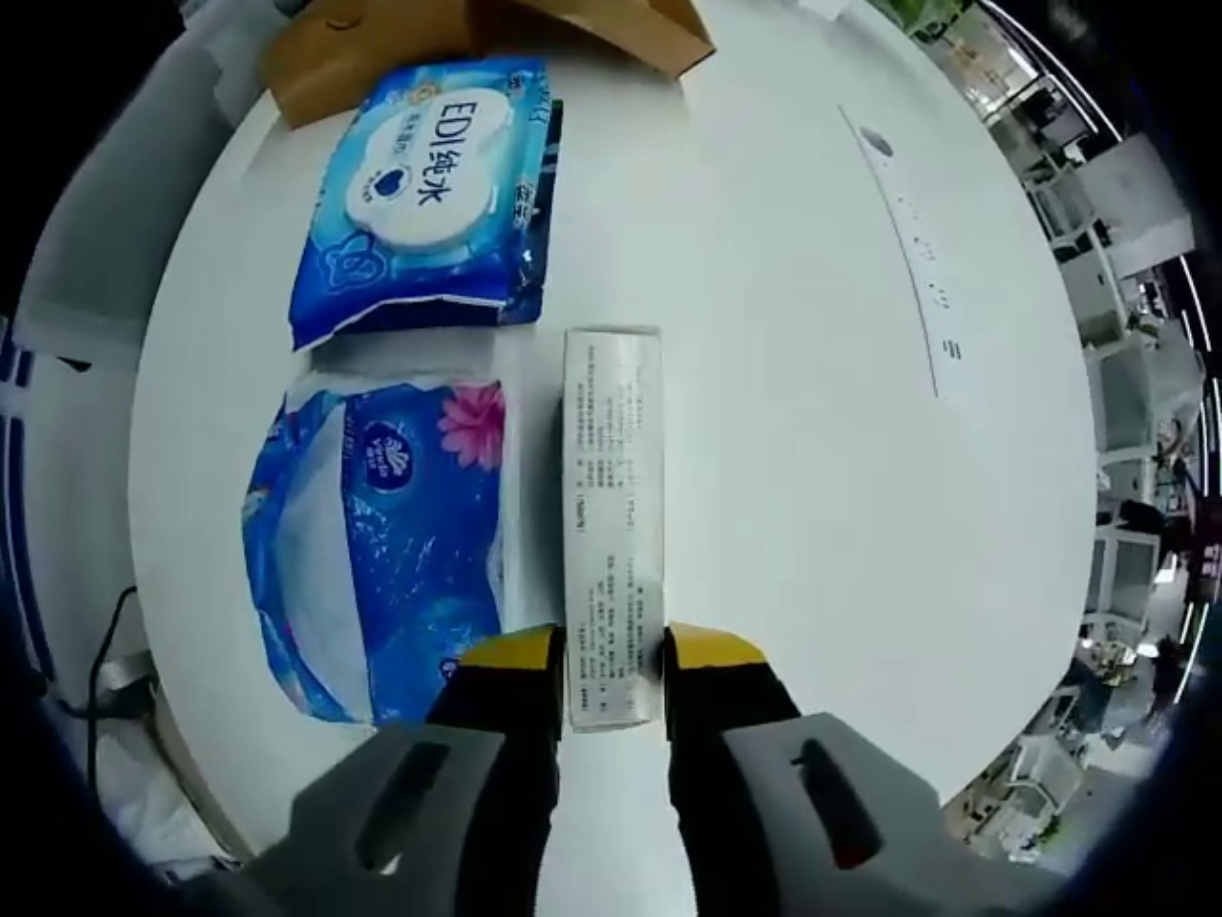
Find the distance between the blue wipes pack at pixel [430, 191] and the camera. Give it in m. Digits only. 0.132
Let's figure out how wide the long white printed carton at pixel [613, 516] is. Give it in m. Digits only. 0.027
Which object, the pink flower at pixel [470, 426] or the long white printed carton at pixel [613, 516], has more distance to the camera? pink flower
